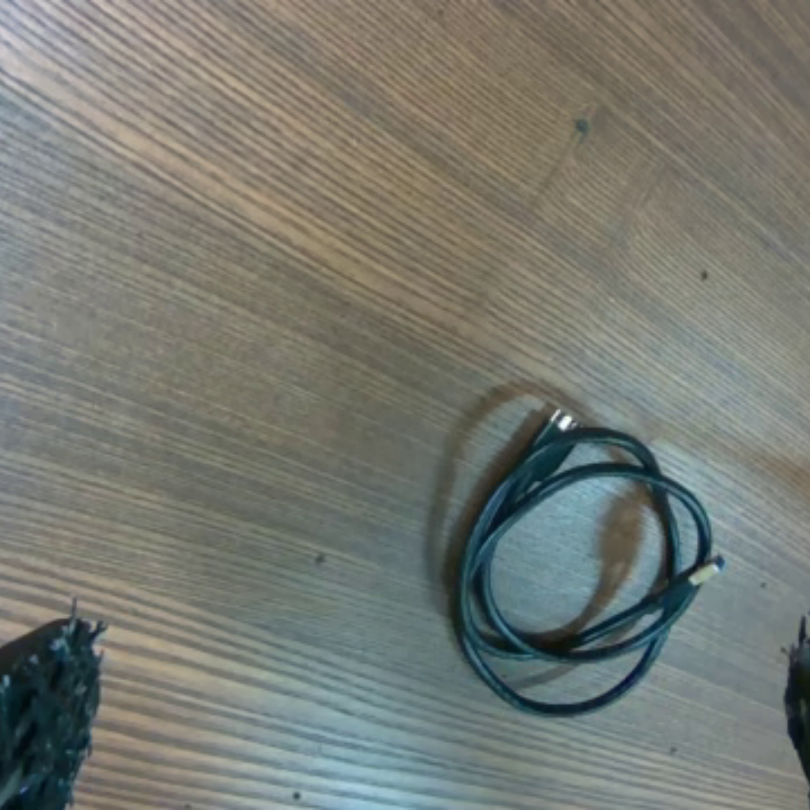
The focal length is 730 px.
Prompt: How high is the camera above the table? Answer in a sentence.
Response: It's 231 mm up.

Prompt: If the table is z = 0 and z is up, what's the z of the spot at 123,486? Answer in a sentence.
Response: It's 0 mm up.

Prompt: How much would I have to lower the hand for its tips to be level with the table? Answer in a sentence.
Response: The drop is 159 mm.

